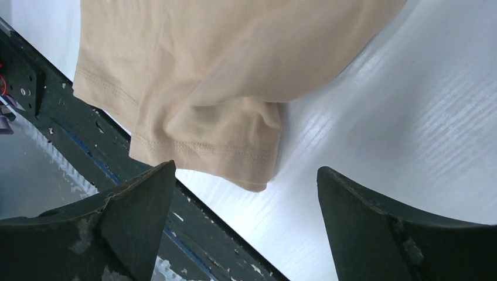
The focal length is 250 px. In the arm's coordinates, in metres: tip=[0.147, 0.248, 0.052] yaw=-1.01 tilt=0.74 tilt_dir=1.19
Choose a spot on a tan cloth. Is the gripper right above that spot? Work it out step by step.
Tan cloth: pixel (190, 64)
Going straight down, the gripper lands at: (266, 153)
Gap right in the image ≈ -0.067 m
Gap up in the image ≈ 0.059 m
Image right, in the arm's axes = (cos(yaw), sin(yaw)) = (cos(-1.01), sin(-1.01)) = (0.532, -0.847)
Image up, in the arm's axes = (-sin(yaw), cos(yaw)) = (0.847, 0.532)
Move = gap right × image right + gap up × image up = -0.067 × (0.532, -0.847) + 0.059 × (0.847, 0.532) = (0.014, 0.088) m
Target = tip + move = (0.147, 0.248) + (0.014, 0.088) = (0.161, 0.336) m
Length of the move = √(0.014² + 0.088²) = 0.089 m
Lined up (within 0.02 m)? 0.089 ≥ 0.02, so no
